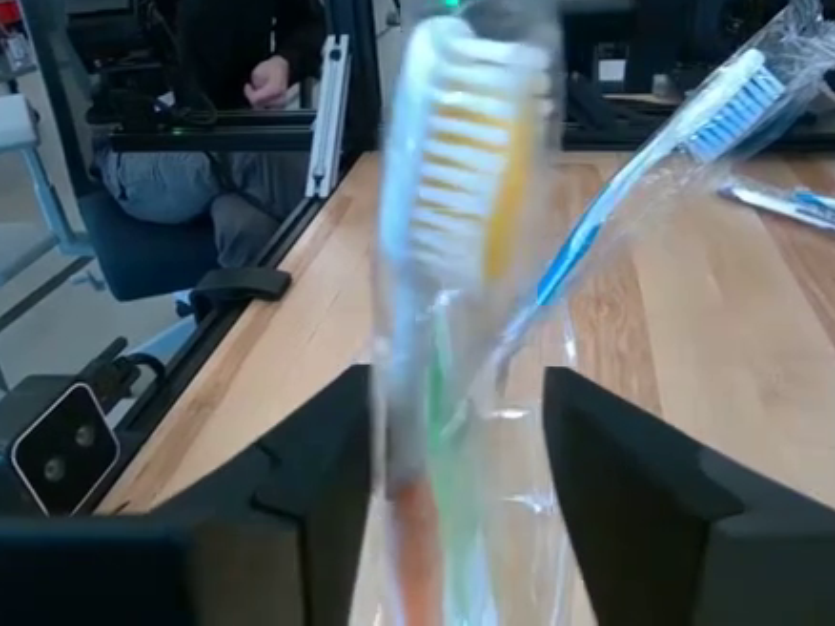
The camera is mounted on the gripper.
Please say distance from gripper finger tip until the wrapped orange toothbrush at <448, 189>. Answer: 3.5 cm.
